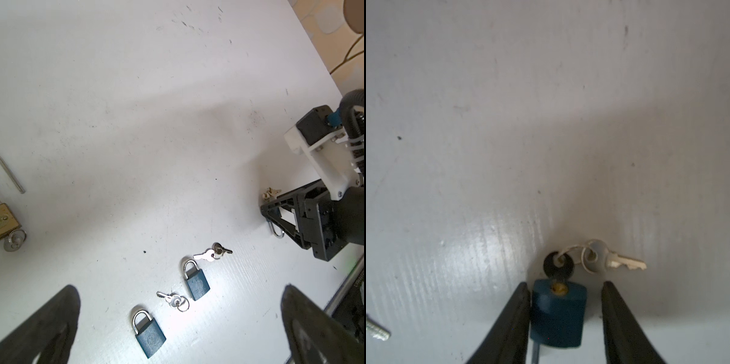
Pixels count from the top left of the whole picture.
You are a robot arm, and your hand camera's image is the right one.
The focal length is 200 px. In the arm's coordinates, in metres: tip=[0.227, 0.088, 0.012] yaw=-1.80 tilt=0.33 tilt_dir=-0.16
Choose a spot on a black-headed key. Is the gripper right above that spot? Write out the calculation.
Black-headed key: pixel (558, 266)
Where the gripper would land: (564, 293)
Gap right in the image ≈ -0.003 m
Gap up in the image ≈ 0.012 m
Image right, in the arm's axes = (cos(yaw), sin(yaw)) = (cos(-1.80), sin(-1.80)) = (-0.227, -0.974)
Image up, in the arm's axes = (-sin(yaw), cos(yaw)) = (0.974, -0.227)
Move = gap right × image right + gap up × image up = -0.003 × (-0.227, -0.974) + 0.012 × (0.974, -0.227) = (0.012, 0.000) m
Goal = tip + move = (0.227, 0.088) + (0.012, 0.000) = (0.239, 0.088) m
Length of the move = √(0.012² + 0.000²) = 0.012 m
Lined up (within 0.02 m)? 0.012 < 0.02, so yes
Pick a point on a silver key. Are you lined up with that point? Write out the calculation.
Silver key: pixel (617, 261)
Where the gripper would land: (564, 293)
Gap right in the image ≈ 0.025 m
Gap up in the image ≈ 0.013 m
Image right, in the arm's axes = (cos(yaw), sin(yaw)) = (cos(-1.80), sin(-1.80)) = (-0.227, -0.974)
Image up, in the arm's axes = (-sin(yaw), cos(yaw)) = (0.974, -0.227)
Move = gap right × image right + gap up × image up = 0.025 × (-0.227, -0.974) + 0.013 × (0.974, -0.227) = (0.007, -0.027) m
Goal = tip + move = (0.227, 0.088) + (0.007, -0.027) = (0.234, 0.061) m
Length of the move = √(0.007² + (-0.027)²) = 0.028 m
Lined up (within 0.02 m)? 0.028 ≥ 0.02, so no
